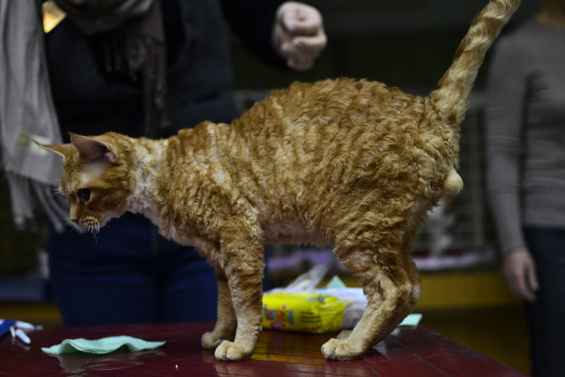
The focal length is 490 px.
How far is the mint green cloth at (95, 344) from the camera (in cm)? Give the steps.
Edge pixels: (41, 349), (165, 341)
True span across the view ~ 23.2 cm
Apparent span = sqrt((165 - 41)**2 + (349 - 341)**2) = 124 px
Depth = focal length * true span / apparent span = 490 * 23.2 / 124 = 91.7 cm
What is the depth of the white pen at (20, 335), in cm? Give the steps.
Edge pixels: (9, 329), (30, 340)
True span across the view ~ 5.2 cm
Apparent span = sqrt((30 - 9)**2 + (340 - 329)**2) = 24 px
Depth = focal length * true span / apparent span = 490 * 5.2 / 24 = 106.2 cm
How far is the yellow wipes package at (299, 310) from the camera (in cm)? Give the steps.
Edge pixels: (262, 307), (343, 316)
True span across the view ~ 16.6 cm
Apparent span = sqrt((343 - 262)**2 + (316 - 307)**2) = 81 px
Depth = focal length * true span / apparent span = 490 * 16.6 / 81 = 100.4 cm
